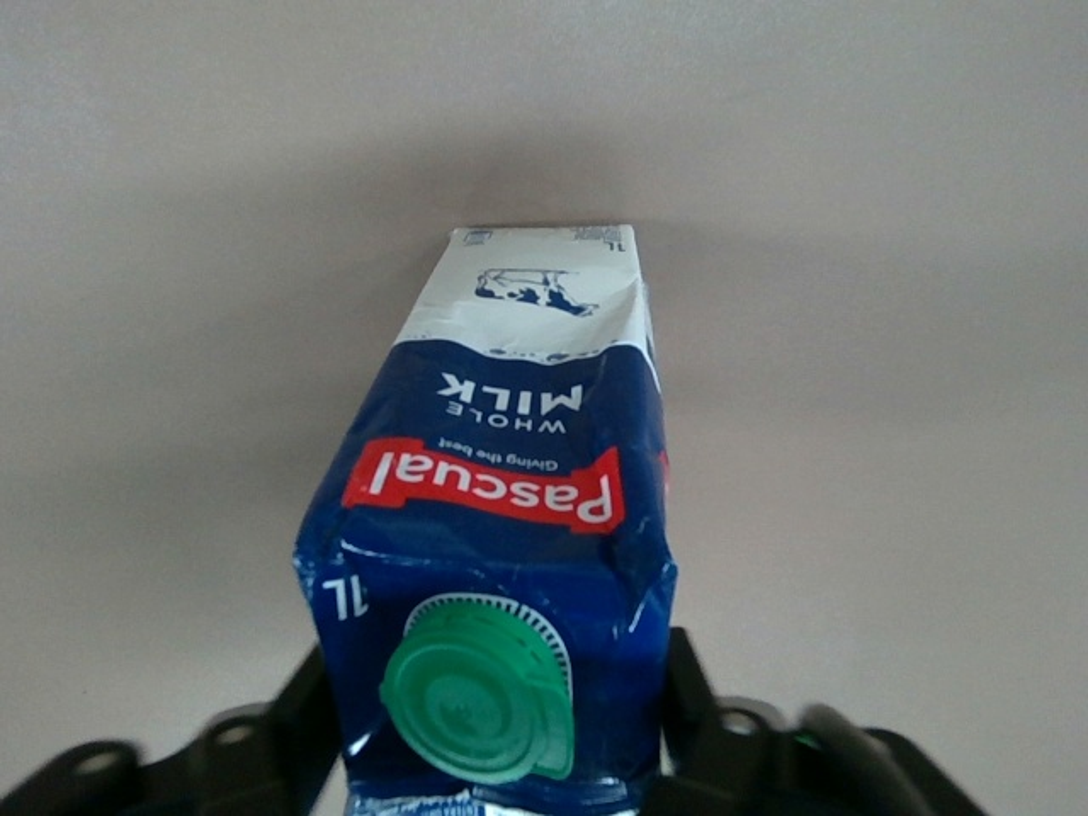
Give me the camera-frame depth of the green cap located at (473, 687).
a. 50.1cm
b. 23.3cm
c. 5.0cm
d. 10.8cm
d. 10.8cm

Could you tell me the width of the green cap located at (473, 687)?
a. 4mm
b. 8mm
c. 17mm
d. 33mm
d. 33mm

